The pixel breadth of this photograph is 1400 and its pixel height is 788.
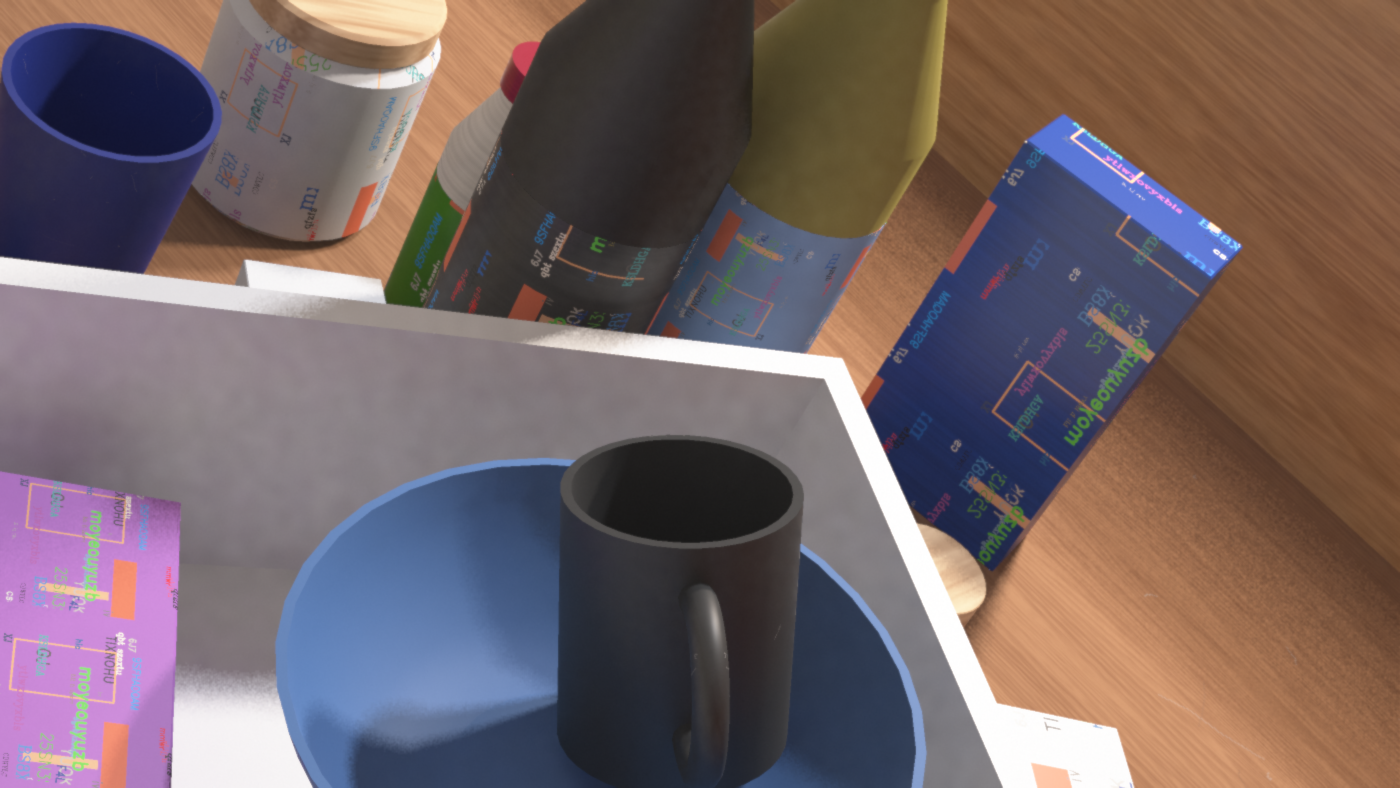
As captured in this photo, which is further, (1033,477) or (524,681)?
(1033,477)

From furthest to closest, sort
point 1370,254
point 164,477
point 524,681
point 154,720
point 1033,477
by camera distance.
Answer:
point 1370,254
point 1033,477
point 164,477
point 524,681
point 154,720

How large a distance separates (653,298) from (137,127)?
0.211 m

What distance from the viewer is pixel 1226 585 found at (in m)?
0.959

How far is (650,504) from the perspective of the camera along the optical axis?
0.624m

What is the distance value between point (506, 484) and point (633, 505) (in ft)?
0.153

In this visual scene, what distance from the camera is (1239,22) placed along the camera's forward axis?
3.300 ft

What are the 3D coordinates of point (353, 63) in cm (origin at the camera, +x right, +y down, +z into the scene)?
(-13.2, -12.6, 80.4)

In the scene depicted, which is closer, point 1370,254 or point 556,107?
point 556,107

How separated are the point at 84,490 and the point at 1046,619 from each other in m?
0.426

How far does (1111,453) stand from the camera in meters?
0.998

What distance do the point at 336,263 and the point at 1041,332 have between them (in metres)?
0.287

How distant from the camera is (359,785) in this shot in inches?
22.77

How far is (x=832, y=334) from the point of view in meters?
0.974

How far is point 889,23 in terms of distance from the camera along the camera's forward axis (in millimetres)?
708

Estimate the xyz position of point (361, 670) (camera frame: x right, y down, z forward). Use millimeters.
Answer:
(-97, 79, 608)

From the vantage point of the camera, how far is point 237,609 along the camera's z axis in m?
0.710
